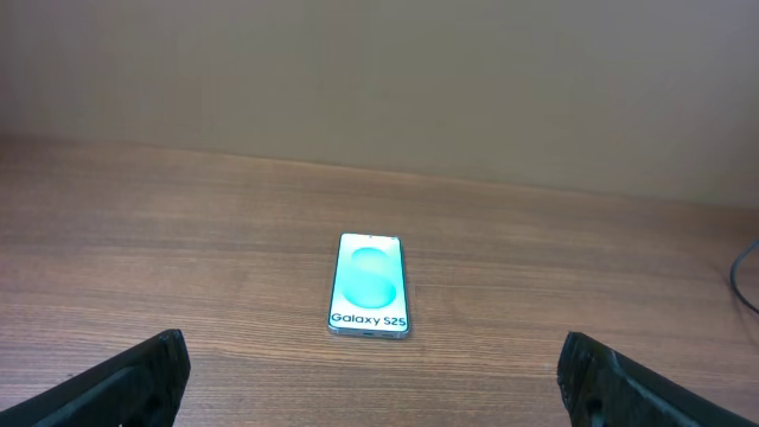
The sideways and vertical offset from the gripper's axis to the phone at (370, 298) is 0.9 centimeters left and 15.1 centimeters down.
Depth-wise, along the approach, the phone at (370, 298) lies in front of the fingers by 21.1 centimeters.
